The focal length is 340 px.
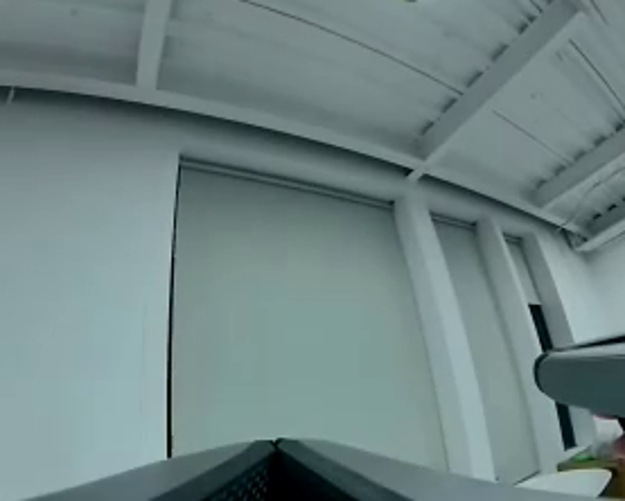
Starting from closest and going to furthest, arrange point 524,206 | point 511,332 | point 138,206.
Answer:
point 138,206
point 511,332
point 524,206

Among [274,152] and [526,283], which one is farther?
[526,283]

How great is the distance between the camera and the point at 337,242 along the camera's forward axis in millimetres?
2086

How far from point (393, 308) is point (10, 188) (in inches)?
83.19

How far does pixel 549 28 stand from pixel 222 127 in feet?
6.408

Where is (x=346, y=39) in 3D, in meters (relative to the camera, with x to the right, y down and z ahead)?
(0.194, -1.108, 1.648)

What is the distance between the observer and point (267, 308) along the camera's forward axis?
5.328ft

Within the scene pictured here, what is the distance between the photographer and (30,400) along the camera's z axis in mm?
851

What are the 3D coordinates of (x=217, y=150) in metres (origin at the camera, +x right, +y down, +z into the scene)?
(-0.517, -0.563, 1.803)

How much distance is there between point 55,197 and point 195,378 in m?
0.991

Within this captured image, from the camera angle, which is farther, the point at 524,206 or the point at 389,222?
the point at 524,206

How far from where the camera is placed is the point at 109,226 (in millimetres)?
1298

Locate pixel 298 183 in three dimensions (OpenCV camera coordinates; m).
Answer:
(-0.083, -0.423, 2.134)

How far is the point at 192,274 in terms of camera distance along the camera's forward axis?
4.962ft

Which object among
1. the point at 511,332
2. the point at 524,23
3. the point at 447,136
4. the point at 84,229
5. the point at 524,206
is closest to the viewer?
the point at 84,229

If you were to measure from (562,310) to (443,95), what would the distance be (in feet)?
8.061

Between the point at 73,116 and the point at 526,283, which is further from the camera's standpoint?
the point at 526,283

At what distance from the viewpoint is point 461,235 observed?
2.943 meters

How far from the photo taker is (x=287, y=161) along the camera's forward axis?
1.988 m

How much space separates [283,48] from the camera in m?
1.632

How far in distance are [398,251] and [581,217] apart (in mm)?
3347

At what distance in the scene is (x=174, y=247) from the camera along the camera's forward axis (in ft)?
5.023

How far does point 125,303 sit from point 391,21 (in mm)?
1847
